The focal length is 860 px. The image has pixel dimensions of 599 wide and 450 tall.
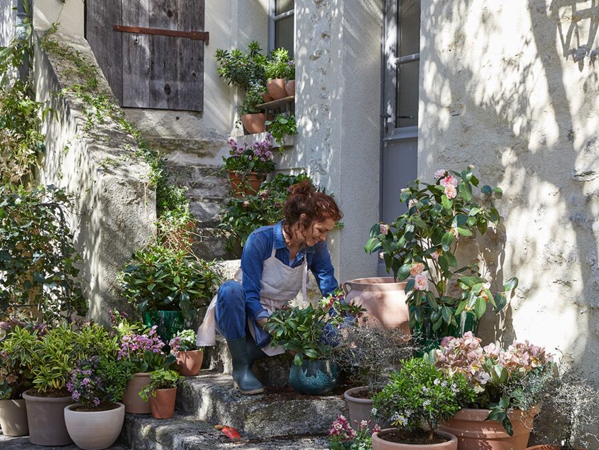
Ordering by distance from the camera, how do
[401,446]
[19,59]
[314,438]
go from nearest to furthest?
[401,446] < [314,438] < [19,59]

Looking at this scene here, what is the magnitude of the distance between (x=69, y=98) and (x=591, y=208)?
13.2 ft

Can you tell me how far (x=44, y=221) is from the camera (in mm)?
5966

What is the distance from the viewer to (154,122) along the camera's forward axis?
7.86m

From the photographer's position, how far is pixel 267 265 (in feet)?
16.2

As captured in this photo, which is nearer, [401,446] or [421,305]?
[401,446]

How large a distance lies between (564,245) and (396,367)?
44.5 inches

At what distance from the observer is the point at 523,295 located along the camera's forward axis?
4.52 meters

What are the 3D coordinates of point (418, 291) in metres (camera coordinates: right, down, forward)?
(0.64, 0.36, 4.63)

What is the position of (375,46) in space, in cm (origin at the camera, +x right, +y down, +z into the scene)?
(57, -134, 652)

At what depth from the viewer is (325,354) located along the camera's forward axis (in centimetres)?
468

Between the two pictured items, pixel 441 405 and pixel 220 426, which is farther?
pixel 220 426

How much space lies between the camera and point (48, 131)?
6.93 meters

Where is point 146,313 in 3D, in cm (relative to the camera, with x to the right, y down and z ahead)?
(-101, 59, 574)

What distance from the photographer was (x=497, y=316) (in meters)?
4.72

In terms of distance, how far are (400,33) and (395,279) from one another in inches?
85.7

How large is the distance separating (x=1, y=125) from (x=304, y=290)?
3403 millimetres

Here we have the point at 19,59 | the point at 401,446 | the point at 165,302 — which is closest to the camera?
the point at 401,446

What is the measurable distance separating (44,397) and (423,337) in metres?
2.31

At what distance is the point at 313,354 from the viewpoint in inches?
182

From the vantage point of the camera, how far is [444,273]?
470cm

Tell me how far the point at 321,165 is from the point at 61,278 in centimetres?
209

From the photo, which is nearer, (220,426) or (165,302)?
(220,426)
